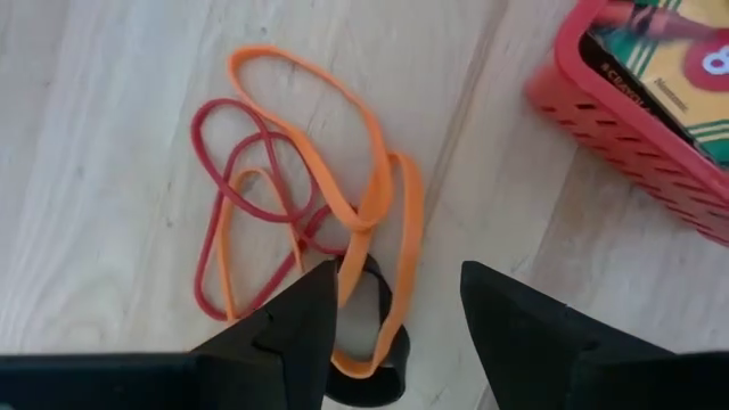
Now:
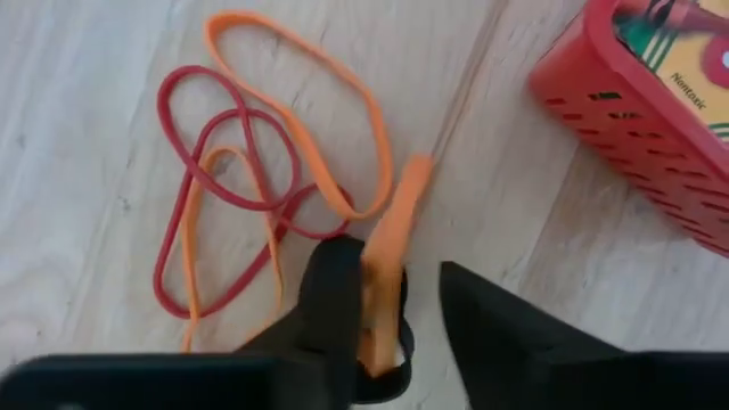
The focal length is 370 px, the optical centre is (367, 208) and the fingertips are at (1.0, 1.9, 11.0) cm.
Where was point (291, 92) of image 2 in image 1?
[306, 113]
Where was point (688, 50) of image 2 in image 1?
[670, 56]
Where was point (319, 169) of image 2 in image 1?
[328, 183]
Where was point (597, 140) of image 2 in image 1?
[592, 143]
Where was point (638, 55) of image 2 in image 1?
[622, 64]
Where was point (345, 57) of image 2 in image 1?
[353, 78]
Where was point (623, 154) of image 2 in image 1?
[617, 155]
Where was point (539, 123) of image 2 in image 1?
[538, 128]
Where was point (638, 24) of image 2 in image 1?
[621, 34]
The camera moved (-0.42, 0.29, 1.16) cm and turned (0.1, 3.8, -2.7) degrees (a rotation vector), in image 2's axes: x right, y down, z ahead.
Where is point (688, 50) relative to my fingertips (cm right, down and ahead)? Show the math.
In image 1: (670, 56)
Lens distortion: small
Corrected for the turn = (670, 56) rotated by (-0.1, -3.8, 2.7) degrees = (637, 77)
Disparity in x = 637 − 688 = -51 px
Pixels from centre = 637 − 367 = 270 px
Depth = (focal length × move right − pixels from centre × move ahead) ÷ disparity = (370 × (-0.42) − 270 × 1.16) ÷ (-51) = (-155.4 − 313.2) ÷ (-51) = -468.6 ÷ (-51) = 9.2 cm
Right of the camera ≈ 8.1 cm
Down from the camera ≈ -4.0 cm
From the fingertips = (right, down, depth) − fingertips = (8.1, -4.0, 9.2) − (1.0, 1.9, 11.0) = (7.1, -5.9, -1.8) cm
Between the fingers? no
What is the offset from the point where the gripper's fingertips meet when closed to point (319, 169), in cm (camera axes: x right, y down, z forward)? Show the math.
In image 1: (328, 183)
Lens distortion: small, but the parallax is too slight for a reliable depth
Depth by eye ≈ 11.4 cm
Right of the camera = (x − centre x) × depth ÷ focal length = (319 − 367) × 11.4 ÷ 370 = -1.5 cm
Down from the camera = (y − centre y) × depth ÷ focal length = (169 − 208) × 11.4 ÷ 370 = -1.2 cm
From the fingertips = (right, down, depth) − fingertips = (-1.5, -1.2, 11.4) − (1.0, 1.9, 11.0) = (-2.5, -3.1, 0.4) cm
Between the fingers? no
